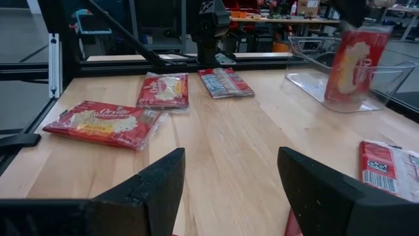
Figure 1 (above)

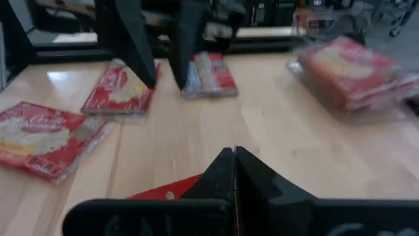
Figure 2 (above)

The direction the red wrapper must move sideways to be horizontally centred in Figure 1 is right.
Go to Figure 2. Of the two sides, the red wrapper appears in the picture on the left.
